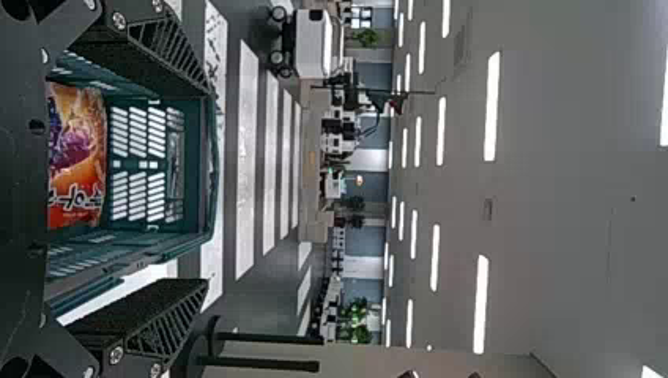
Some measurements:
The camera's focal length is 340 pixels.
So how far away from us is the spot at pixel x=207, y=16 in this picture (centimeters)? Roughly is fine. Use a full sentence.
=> The z-distance from the camera to the spot at pixel x=207, y=16 is 239 cm.
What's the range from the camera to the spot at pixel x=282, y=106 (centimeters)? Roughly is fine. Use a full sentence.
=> The spot at pixel x=282, y=106 lies at roughly 496 cm from the camera.
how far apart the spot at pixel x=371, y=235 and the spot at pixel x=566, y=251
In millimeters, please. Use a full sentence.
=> The spot at pixel x=566, y=251 lies at a distance from the spot at pixel x=371, y=235 of about 12115 mm.
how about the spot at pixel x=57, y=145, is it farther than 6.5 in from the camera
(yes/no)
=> yes
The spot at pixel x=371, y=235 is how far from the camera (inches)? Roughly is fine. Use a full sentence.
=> The spot at pixel x=371, y=235 has a depth from the camera of 573 in.
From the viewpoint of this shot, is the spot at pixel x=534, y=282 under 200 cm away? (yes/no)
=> no
